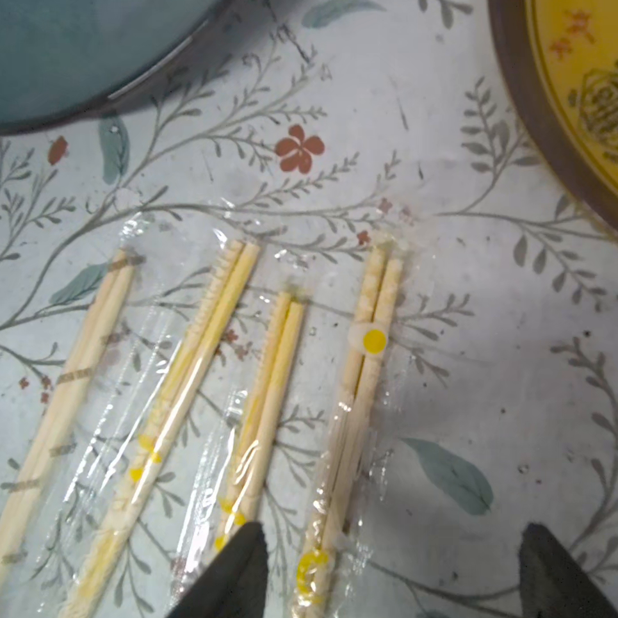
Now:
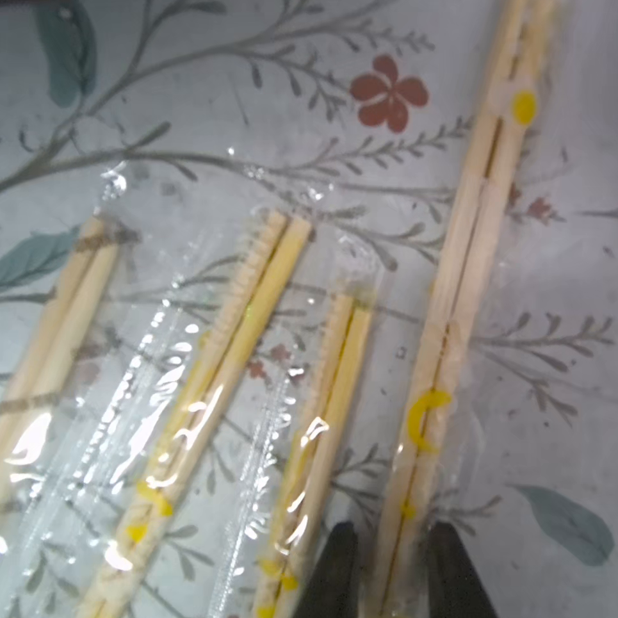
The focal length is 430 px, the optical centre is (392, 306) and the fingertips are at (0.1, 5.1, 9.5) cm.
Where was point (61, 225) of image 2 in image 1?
[103, 258]
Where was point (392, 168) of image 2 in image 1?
[302, 198]
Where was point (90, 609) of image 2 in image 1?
[102, 536]
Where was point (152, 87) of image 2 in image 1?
[158, 165]
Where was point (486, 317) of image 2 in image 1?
[373, 301]
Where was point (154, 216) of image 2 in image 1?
[155, 245]
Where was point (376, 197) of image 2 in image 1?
[293, 219]
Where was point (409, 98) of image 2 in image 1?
[312, 150]
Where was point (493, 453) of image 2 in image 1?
[386, 411]
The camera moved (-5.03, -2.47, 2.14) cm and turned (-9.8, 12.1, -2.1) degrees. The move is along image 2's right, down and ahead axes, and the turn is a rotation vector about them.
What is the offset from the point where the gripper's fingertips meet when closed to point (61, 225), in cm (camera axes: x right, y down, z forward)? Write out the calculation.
In image 1: (103, 258)
Lens distortion: small
Corrected for the turn = (103, 258) rotated by (9.8, -12.1, 2.1) degrees = (-67, 148)
Disparity in x = -67 - 61 = -128 px
Pixels from centre = -67 - 392 = -459 px
Depth = (focal length * move right - pixels from centre * move ahead) / disparity = (430 * (-5.03) - (-459) * 2.14) / (-128) = (-2162.9 - (-982.26)) / (-128) = -1180.64 / (-128) = 9.2 cm
Right of the camera = (x - centre x) * depth / focal length = (61 - 392) * 9.2 / 430 = -7.1 cm
Down from the camera = (y - centre y) * depth / focal length = (225 - 306) * 9.2 / 430 = -1.7 cm
From the fingertips = (right, down, depth) - fingertips = (-7.1, -1.7, 9.2) - (0.1, 5.1, 9.5) = (-7.2, -6.8, -0.3) cm
Would closing now pinch that exact spot? no
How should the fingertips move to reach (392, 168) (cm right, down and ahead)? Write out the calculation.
In image 1: (302, 198)
Lens distortion: small
Corrected for the turn = (302, 198) rotated by (9.8, -12.1, 2.1) degrees = (198, 98)
Disparity in x = 198 - 392 = -194 px
Pixels from centre = 198 - 392 = -194 px
Depth = (focal length * move right - pixels from centre * move ahead) / disparity = (430 * (-5.03) - (-194) * 2.14) / (-194) = (-2162.9 - (-415.16)) / (-194) = -1747.74 / (-194) = 9.0 cm
Right of the camera ≈ 0.0 cm
Down from the camera ≈ -2.7 cm
From the fingertips = (right, down, depth) - fingertips = (0.0, -2.7, 9.0) - (0.1, 5.1, 9.5) = (-0.1, -7.8, -0.5) cm
Would closing now pinch that exact spot? no
